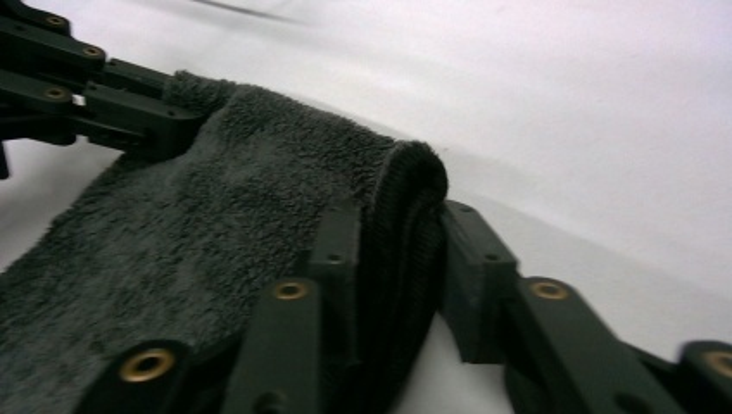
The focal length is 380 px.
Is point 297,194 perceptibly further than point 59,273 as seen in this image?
No

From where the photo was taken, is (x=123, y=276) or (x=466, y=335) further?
(x=123, y=276)

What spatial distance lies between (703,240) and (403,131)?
9.3 centimetres

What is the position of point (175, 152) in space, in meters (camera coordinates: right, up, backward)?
(-0.074, 0.021, -0.146)

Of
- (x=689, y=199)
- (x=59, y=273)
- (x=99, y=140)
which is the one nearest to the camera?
(x=689, y=199)

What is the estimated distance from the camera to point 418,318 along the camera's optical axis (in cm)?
8.4

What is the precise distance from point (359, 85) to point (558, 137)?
82 millimetres

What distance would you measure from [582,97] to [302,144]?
9.3 cm

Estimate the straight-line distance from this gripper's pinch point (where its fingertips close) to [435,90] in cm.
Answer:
6.4

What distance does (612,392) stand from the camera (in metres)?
0.046

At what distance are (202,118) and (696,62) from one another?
0.562ft

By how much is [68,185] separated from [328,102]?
14.9 cm

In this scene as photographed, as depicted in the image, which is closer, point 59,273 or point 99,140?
point 59,273

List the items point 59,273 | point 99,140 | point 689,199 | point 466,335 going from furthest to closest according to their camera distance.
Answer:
point 99,140 > point 59,273 > point 689,199 > point 466,335

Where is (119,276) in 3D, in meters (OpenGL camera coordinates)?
(-0.071, -0.020, -0.108)

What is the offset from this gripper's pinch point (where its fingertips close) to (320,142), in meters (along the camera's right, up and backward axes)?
(-0.022, 0.026, -0.001)

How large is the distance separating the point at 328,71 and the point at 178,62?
0.107 meters

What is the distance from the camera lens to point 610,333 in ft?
0.184

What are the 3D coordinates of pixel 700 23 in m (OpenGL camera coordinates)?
(0.110, 0.061, -0.123)

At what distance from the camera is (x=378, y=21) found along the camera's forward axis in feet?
0.582

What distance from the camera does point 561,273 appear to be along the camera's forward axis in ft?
0.330

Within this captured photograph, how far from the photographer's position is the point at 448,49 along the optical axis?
0.506 feet

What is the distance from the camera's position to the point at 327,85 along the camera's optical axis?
0.168 meters

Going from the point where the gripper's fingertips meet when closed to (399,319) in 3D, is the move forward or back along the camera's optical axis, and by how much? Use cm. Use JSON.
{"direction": "back", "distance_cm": 2.8}

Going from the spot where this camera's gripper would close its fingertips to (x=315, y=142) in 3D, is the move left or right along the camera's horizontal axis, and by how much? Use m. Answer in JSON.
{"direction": "left", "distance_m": 0.024}

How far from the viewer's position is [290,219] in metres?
0.097

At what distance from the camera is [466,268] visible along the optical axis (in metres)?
0.074
